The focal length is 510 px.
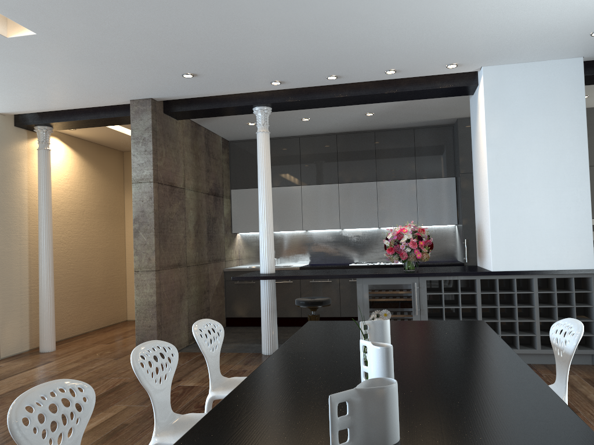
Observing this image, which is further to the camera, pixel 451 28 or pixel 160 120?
pixel 160 120

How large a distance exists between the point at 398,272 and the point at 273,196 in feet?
10.9

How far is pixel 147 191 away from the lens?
5857 mm

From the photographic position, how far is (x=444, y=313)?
5233 mm

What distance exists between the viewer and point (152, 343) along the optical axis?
101 inches

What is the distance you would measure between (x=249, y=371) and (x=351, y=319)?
2736 millimetres

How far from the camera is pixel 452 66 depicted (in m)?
5.12

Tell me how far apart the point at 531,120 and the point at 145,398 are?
4448 mm

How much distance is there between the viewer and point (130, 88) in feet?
18.1

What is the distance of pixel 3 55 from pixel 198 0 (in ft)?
6.73

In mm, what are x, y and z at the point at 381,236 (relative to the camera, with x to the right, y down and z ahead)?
(1368, 230, 8338)

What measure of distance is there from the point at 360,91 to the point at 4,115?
4.39 meters

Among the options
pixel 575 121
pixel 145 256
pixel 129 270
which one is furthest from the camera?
pixel 129 270

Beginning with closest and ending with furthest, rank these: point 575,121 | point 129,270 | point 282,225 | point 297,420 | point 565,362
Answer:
1. point 297,420
2. point 565,362
3. point 575,121
4. point 282,225
5. point 129,270

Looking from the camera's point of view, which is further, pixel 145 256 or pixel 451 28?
pixel 145 256

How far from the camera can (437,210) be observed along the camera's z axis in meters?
7.82

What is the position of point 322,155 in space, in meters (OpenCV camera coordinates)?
(0.40, -1.07, 8.19)

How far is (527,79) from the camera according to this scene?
5.10 metres

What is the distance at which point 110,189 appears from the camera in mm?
8696

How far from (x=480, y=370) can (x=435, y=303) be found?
3.39 m

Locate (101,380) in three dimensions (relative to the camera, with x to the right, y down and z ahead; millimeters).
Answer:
(-1921, 1555, 5062)

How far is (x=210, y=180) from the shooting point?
7631 millimetres
